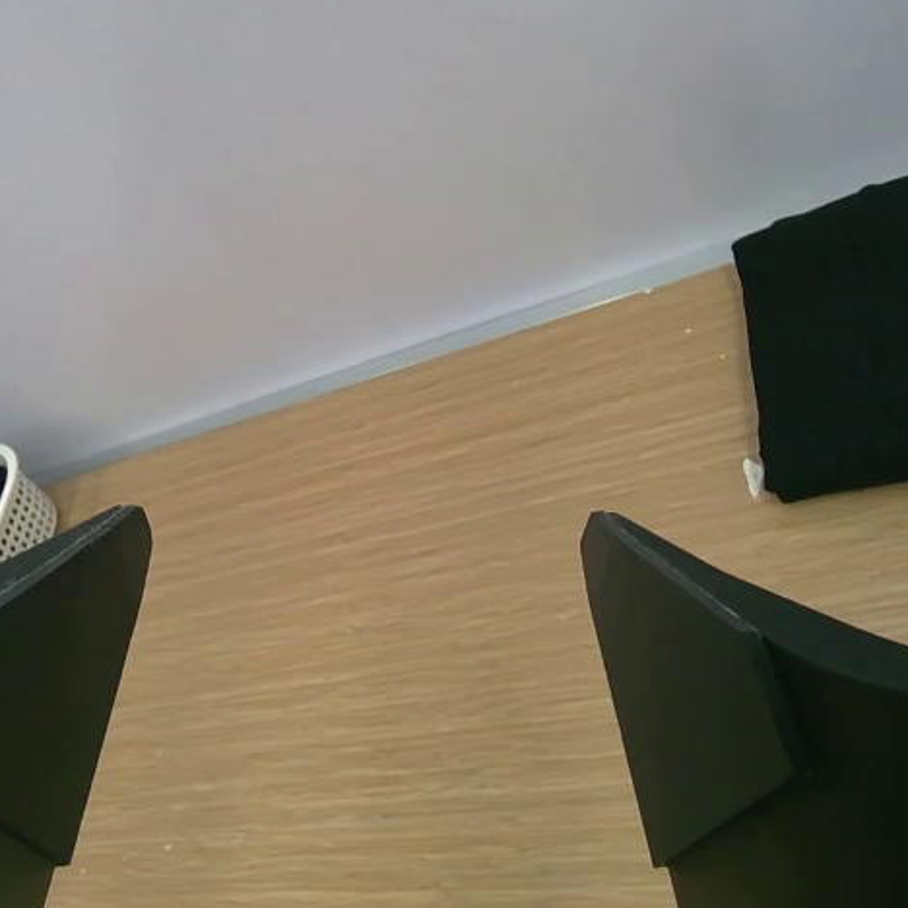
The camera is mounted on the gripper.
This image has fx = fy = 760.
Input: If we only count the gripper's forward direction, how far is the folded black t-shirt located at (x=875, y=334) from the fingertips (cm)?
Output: Roughly 25.5 centimeters ahead of the tips.
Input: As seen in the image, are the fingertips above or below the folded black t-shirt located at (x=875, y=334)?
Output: In the image, the fingertips are below the folded black t-shirt located at (x=875, y=334).
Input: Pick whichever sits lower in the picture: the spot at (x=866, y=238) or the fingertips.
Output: In the picture, the fingertips appear lower than the spot at (x=866, y=238).
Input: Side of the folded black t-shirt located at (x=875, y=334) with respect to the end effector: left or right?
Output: From what I can see, right.
